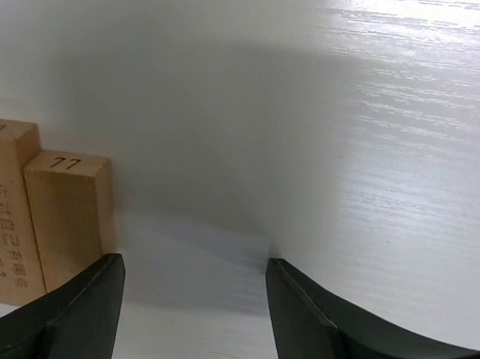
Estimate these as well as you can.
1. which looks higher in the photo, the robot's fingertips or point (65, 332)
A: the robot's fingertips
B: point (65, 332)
A
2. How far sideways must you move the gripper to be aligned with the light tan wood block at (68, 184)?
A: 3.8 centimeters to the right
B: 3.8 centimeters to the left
B
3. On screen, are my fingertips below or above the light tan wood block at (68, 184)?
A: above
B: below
B
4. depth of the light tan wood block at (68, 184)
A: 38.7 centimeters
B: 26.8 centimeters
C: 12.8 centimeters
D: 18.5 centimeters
C
